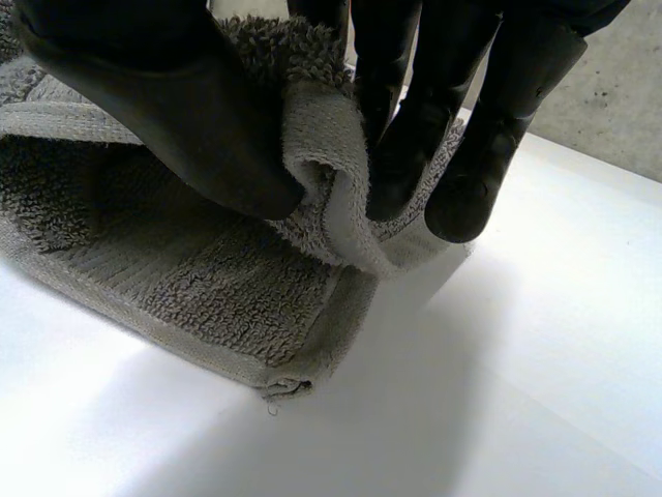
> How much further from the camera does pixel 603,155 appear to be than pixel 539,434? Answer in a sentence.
Along the depth axis, pixel 603,155 lies beyond pixel 539,434 by 42.3 cm.
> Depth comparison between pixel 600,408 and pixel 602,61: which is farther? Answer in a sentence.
Looking at pixel 600,408 and pixel 602,61, the one further back is pixel 602,61.
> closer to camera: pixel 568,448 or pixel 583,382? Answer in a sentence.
Of pixel 568,448 and pixel 583,382, nearest the camera position is pixel 568,448.
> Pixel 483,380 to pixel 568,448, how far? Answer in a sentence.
The distance of pixel 483,380 from pixel 568,448 is about 3.2 cm.
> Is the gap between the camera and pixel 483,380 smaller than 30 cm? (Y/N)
Y
